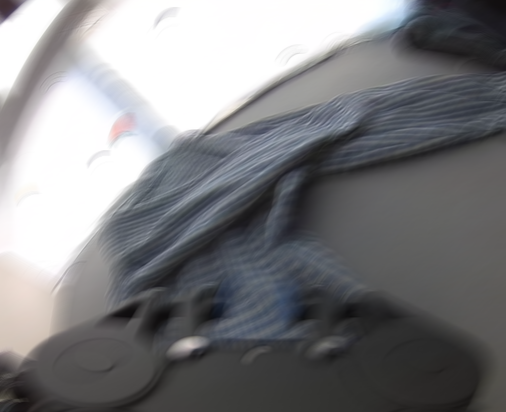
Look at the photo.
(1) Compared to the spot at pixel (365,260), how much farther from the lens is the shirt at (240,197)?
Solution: 0.073 m
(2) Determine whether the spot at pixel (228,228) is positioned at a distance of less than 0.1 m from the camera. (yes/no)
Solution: no
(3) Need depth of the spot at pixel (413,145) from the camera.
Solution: 0.210 m
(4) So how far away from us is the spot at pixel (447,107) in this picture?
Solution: 0.200 m
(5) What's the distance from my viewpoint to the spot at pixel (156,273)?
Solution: 0.299 m
